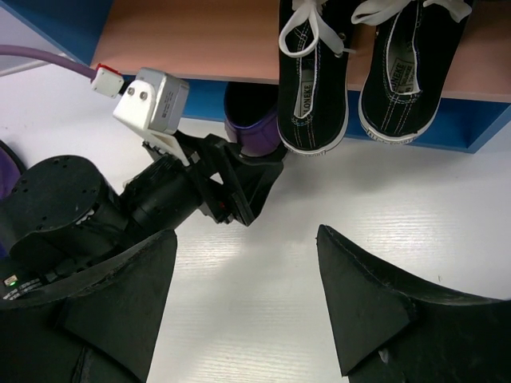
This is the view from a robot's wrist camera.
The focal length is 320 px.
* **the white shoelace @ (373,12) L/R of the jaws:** right
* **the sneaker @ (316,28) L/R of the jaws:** right
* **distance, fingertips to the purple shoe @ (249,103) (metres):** 0.256
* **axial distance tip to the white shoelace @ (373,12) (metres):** 0.164
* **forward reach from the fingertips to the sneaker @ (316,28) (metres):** 0.166
